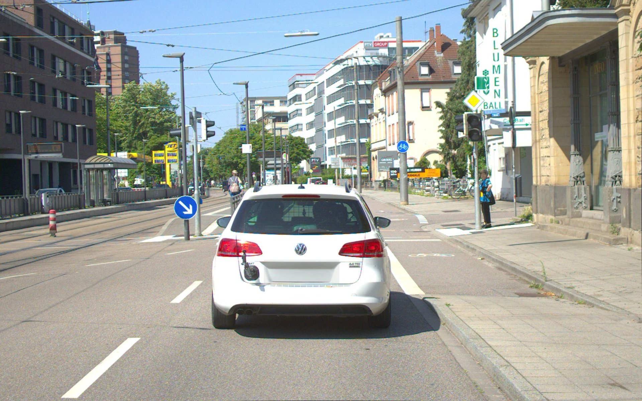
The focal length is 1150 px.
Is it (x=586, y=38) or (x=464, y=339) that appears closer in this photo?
(x=464, y=339)

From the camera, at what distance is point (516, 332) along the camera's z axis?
1072 cm

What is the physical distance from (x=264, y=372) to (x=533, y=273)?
9.23 metres

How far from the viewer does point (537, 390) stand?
7811 mm

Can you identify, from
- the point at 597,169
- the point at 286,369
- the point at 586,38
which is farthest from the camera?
the point at 597,169

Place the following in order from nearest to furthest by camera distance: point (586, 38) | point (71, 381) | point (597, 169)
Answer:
point (71, 381) < point (586, 38) < point (597, 169)

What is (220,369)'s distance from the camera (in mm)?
9129

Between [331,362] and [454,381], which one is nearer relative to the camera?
[454,381]

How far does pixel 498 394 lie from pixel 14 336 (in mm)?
5305

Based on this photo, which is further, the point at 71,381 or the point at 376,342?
the point at 376,342

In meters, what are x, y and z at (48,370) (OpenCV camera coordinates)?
(-2.19, 1.40, 9.25)

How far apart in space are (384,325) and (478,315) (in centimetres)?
173

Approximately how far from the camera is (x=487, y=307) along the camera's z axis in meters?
12.7

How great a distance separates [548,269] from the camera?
16.7 metres

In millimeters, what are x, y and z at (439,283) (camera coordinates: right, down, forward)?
(1740, 1254, 16558)

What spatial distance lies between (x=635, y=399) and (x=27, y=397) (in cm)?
413

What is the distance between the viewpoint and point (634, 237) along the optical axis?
21487mm

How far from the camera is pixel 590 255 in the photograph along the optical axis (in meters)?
19.5

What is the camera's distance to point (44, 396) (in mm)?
8095

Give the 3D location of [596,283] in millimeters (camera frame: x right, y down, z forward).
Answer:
(3764, 1170, 15538)

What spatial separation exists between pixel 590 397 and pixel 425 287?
8089mm

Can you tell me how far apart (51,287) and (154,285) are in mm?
1586

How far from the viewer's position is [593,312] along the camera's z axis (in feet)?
39.8
